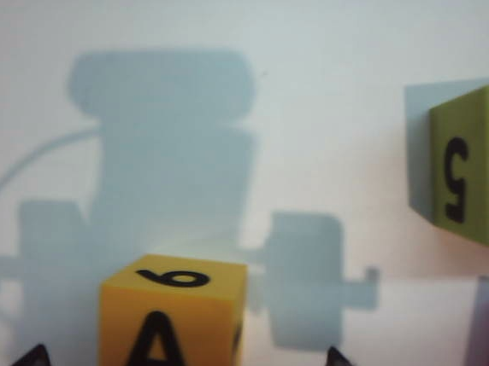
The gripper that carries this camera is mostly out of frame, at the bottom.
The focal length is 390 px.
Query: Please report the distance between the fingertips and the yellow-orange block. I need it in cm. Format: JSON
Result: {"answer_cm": 4.5}
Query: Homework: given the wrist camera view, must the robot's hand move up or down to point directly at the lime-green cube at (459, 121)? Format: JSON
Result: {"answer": "up"}
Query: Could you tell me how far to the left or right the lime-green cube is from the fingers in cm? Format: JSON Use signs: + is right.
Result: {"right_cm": 9.5}
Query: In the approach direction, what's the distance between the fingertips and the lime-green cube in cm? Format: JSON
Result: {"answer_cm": 7.6}
